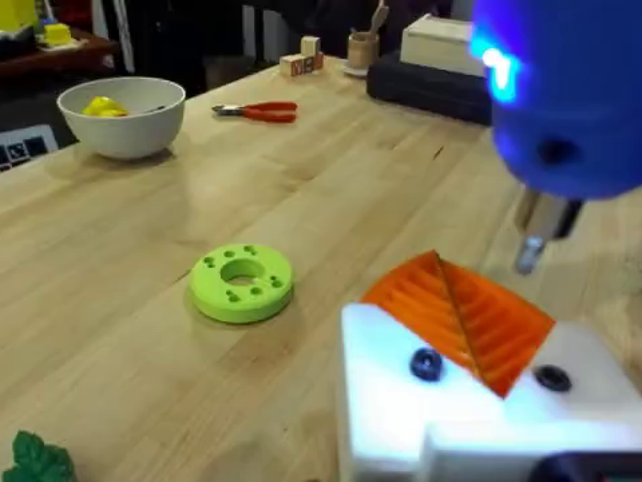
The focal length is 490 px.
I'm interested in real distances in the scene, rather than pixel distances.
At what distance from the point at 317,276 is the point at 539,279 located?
0.689 ft

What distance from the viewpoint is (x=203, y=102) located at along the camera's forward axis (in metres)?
0.82

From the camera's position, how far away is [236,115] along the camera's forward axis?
2.526 ft

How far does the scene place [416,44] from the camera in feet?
2.67

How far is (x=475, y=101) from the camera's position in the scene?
0.76 meters

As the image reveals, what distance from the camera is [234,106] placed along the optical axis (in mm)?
776

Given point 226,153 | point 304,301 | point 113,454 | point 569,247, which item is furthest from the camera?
point 226,153

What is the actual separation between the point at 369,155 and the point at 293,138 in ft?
0.39

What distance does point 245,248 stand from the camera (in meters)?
0.45

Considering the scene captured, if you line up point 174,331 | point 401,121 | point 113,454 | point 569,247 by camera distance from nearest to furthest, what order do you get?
point 113,454
point 174,331
point 569,247
point 401,121

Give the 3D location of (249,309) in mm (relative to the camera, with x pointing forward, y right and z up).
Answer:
(386, -57, -55)

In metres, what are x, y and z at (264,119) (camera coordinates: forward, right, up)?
(0.756, -0.088, 0.187)

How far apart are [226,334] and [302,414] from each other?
0.313 feet

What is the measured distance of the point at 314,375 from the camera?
35.6cm

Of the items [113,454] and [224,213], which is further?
[224,213]

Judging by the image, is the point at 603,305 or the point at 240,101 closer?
the point at 603,305

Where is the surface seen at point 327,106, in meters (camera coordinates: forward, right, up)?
(0.823, 0.010, 0.226)

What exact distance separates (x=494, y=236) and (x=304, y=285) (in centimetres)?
21.9

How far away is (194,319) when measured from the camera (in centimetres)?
39.9

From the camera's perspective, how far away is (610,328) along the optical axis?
16.18 inches

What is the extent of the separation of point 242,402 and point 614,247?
0.41m

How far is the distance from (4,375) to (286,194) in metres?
0.33

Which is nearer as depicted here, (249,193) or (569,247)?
(569,247)
